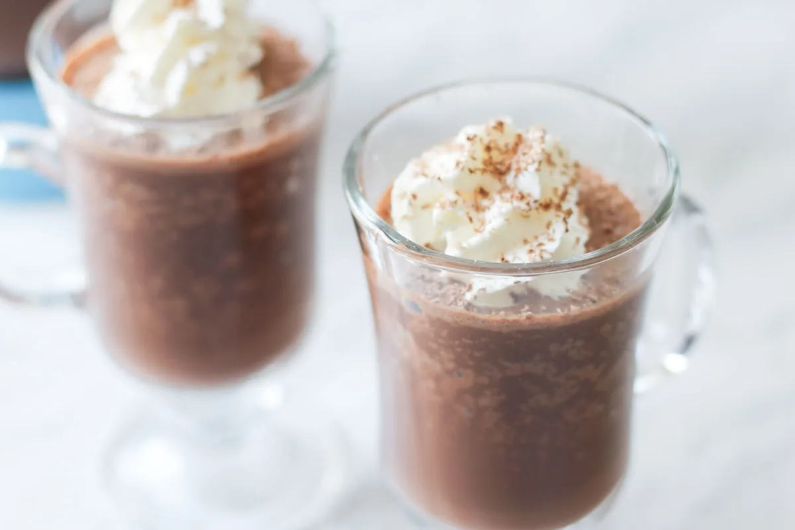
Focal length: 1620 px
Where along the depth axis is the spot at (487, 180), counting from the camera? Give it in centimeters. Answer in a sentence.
From the lens, the spot at (487, 180) is about 36.5 centimeters away.
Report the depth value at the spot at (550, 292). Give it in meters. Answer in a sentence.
The range from the camera to the spot at (550, 292) is 0.347 meters.
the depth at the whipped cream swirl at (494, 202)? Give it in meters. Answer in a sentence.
The whipped cream swirl at (494, 202) has a depth from the camera of 0.361 meters.
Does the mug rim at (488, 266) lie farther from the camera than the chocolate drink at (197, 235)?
No.
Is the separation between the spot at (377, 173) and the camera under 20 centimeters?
No.
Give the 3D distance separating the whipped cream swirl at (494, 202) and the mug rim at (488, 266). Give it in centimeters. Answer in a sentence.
In the real scene, the whipped cream swirl at (494, 202) and the mug rim at (488, 266) are separated by 2.7 centimeters, point to point.
